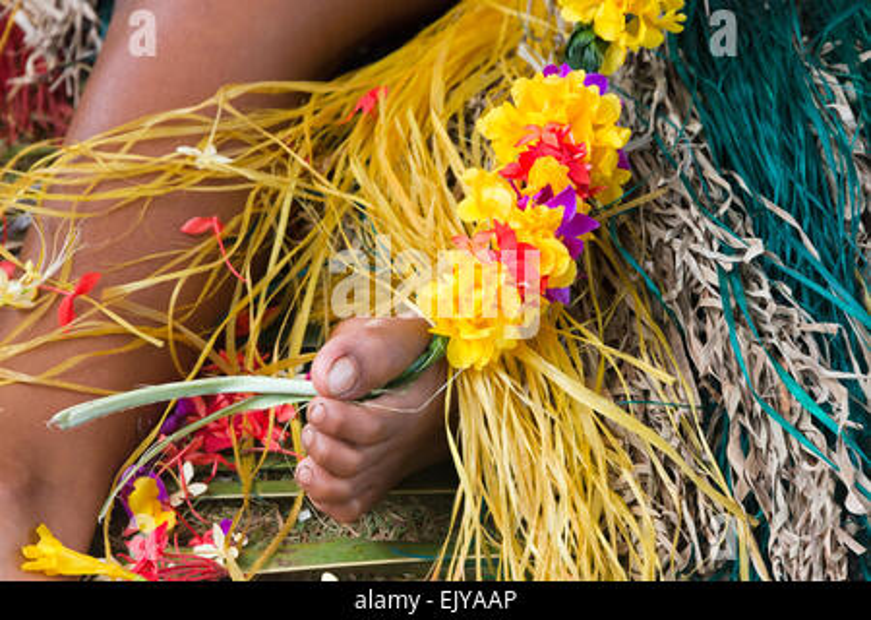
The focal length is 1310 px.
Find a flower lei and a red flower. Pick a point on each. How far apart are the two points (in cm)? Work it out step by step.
Flower lei: pixel (527, 212), depth ≈ 57.7 cm
Red flower: pixel (556, 150), depth ≈ 58.7 cm
Offset across the image ≈ 3.2 cm
Depth offset = 58.7 - 57.7 = 1.0 cm
Straight-line distance = sqrt(offset across the image^2 + depth offset^2) = sqrt(3.2^2 + 1.0^2) = 3.4 cm
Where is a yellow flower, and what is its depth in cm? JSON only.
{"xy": [562, 111], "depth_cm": 58.9}
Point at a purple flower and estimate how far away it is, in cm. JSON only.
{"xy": [571, 221], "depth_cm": 59.0}
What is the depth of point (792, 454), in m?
0.599
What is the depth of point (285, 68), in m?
0.691
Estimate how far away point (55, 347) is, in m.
0.618
